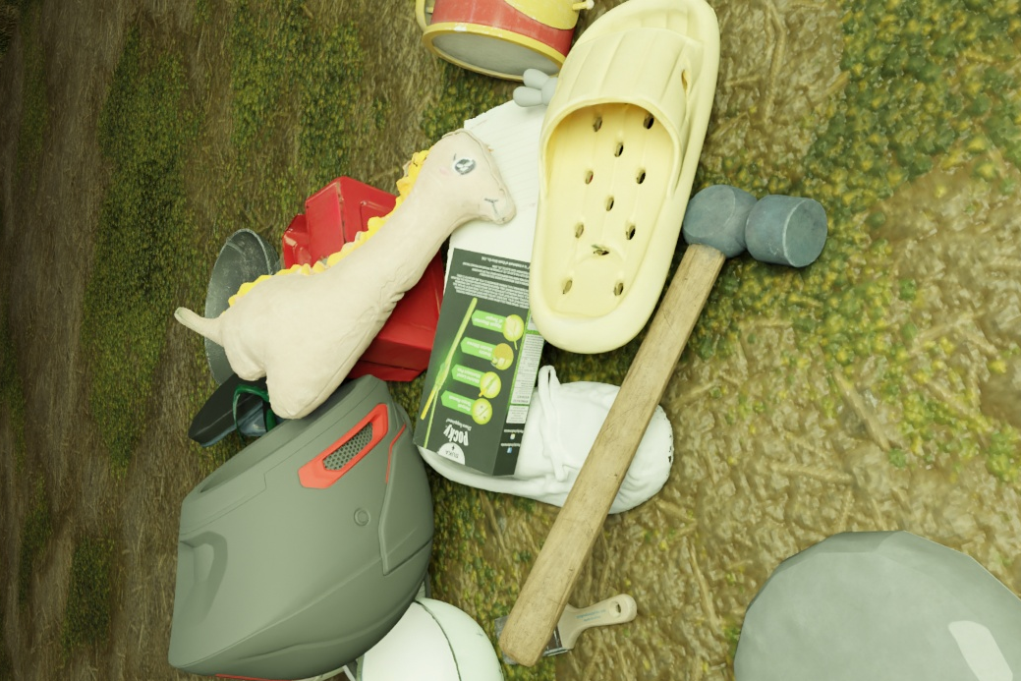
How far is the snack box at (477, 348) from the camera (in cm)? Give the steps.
Edge pixels: (506, 257), (462, 465)
True size parallel to the image plane ≈ 15.2 cm
Size in pixels = √((506 - 462)² + (465 - 257)²) = 213 px
Focal length ≈ 900 px
Depth = focal length × true size / size in pixels = 900 × 15.2 / 213 = 64.2 cm
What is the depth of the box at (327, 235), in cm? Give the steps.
Edge pixels: (323, 187), (426, 369)
True size parallel to the image plane ≈ 18.9 cm
Size in pixels = √((426 - 323)² + (369 - 187)²) = 209 px
Depth = focal length × true size / size in pixels = 900 × 18.9 / 209 = 81.4 cm
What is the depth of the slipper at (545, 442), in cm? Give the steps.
Edge pixels: (421, 448), (649, 498)
True size parallel to the image plane ≈ 17.5 cm
Size in pixels = √((649 - 421)² + (498 - 448)²) = 233 px
Depth = focal length × true size / size in pixels = 900 × 17.5 / 233 = 67.6 cm
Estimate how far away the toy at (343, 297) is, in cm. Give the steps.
Edge pixels: (231, 368), (508, 189)
True size parallel to the image plane ≈ 25.8 cm
Size in pixels = √((508 - 231)² + (368 - 189)²) = 330 px
Depth = focal length × true size / size in pixels = 900 × 25.8 / 330 = 70.4 cm
